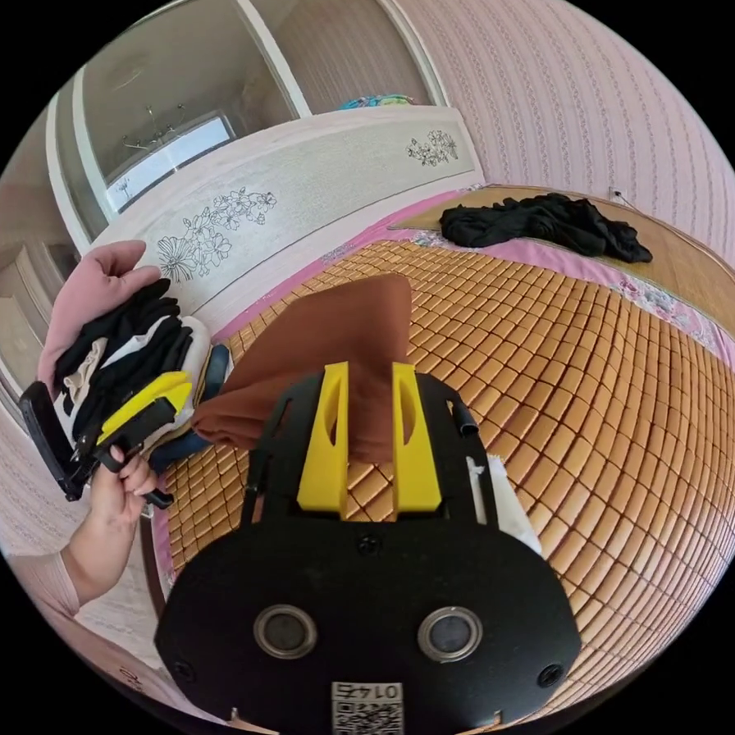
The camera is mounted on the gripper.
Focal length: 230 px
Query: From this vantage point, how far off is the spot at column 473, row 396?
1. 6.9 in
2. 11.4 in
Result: 2. 11.4 in
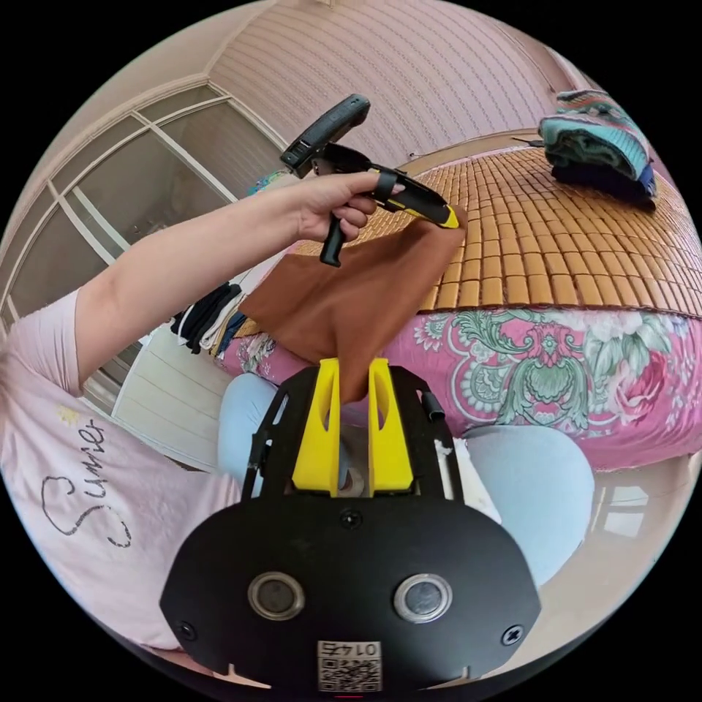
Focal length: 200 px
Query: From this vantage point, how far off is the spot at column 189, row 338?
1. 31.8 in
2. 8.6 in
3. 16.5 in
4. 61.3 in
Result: 1. 31.8 in
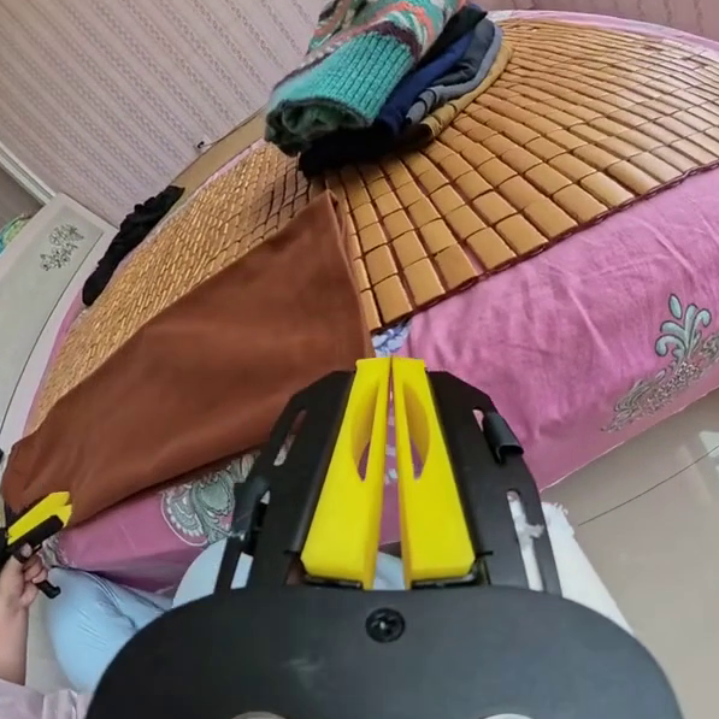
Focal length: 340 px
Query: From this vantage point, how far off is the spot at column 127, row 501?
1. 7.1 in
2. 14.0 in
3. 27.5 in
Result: 2. 14.0 in
